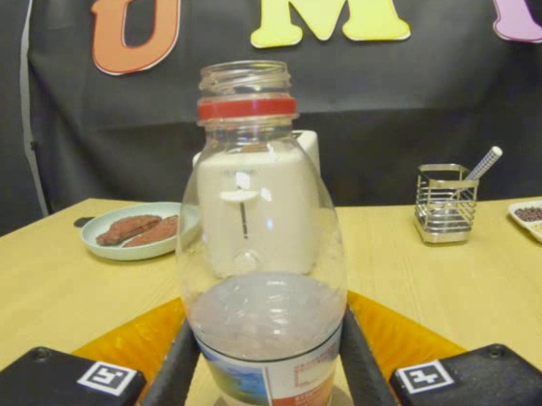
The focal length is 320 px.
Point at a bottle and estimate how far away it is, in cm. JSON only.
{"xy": [260, 260], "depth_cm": 9.3}
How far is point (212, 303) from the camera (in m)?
0.095
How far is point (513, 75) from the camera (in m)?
0.496
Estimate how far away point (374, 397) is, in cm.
6.4
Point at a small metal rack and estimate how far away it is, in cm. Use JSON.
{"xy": [436, 209], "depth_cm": 39.9}
